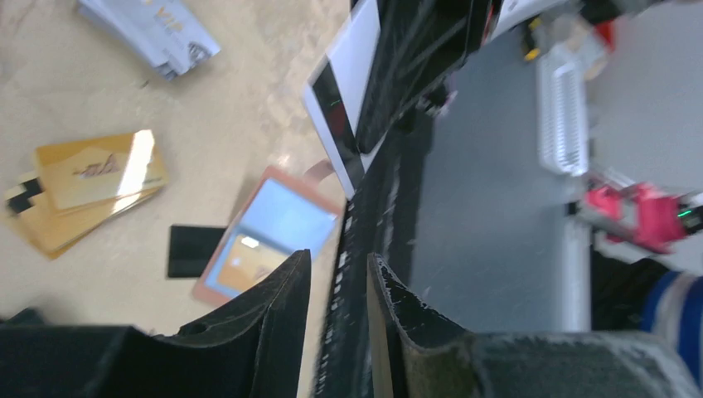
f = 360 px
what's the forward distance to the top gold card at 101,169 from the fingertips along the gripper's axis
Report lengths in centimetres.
15
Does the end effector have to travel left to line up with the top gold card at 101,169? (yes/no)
yes
